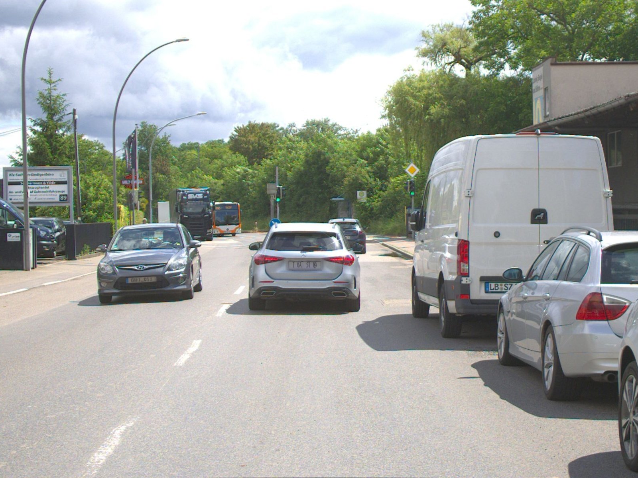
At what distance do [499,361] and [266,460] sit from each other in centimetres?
646

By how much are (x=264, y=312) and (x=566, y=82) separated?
142ft

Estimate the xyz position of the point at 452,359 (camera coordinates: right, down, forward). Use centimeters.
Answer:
(143, 129, 1469)

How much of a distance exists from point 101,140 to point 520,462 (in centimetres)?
6610

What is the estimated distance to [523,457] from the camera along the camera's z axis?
8.75m

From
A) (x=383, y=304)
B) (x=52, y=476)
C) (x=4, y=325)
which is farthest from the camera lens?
(x=383, y=304)

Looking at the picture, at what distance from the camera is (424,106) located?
75900mm

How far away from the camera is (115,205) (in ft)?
212

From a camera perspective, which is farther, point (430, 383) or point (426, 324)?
point (426, 324)

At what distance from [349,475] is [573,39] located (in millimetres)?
65348

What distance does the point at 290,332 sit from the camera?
17860mm

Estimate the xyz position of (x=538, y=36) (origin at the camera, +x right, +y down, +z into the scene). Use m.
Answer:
(12.56, -11.53, 78.32)

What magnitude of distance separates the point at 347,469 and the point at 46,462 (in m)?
1.87

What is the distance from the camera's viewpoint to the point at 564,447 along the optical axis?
9164 millimetres

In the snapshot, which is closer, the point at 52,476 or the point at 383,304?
the point at 52,476

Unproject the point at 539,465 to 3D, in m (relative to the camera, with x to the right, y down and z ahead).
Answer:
(1.35, 1.39, 8.42)

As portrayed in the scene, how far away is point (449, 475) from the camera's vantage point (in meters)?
8.27

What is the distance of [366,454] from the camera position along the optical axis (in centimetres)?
873

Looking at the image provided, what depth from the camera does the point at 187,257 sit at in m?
25.7

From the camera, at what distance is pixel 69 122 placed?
7169cm

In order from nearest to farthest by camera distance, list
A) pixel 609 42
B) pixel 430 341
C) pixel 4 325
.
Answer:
pixel 430 341 < pixel 4 325 < pixel 609 42

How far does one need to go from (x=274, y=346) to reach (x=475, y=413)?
5592mm
